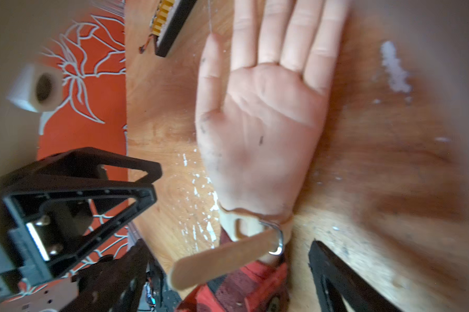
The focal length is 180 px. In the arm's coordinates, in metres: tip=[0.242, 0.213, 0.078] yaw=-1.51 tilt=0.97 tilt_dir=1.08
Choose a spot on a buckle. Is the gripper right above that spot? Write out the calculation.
Buckle: at (277, 240)
Going straight down, the gripper lands at: (230, 251)
Offset right in the picture ~ 0.006 m
Offset up in the picture ~ -0.002 m
Picture right, in the arm's axes = (cos(yaw), sin(yaw)) = (cos(-1.51), sin(-1.51)) = (0.061, -0.998)
Picture up, in the arm's axes = (-sin(yaw), cos(yaw)) = (0.998, 0.061)
Move = offset right * picture right + offset up * picture up = 0.006 * (0.061, -0.998) + (-0.002) * (0.998, 0.061) = (-0.002, -0.006) m
Target = tip + move = (0.242, 0.213) + (-0.002, -0.006) = (0.240, 0.207) m
Length of the move = sqrt((-0.002)**2 + (-0.006)**2) = 0.006 m
Lined up (within 0.02 m)? 0.006 < 0.02, so yes
